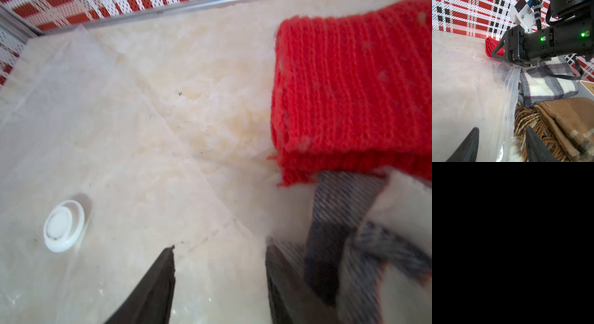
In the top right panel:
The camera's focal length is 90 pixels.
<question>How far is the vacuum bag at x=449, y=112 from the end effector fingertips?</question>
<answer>0.150 m in a straight line.</answer>
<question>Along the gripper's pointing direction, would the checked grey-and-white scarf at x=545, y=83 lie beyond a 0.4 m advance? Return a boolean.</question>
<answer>False</answer>
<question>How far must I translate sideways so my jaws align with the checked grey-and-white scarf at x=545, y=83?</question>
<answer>Maybe 0.148 m to the right.</answer>
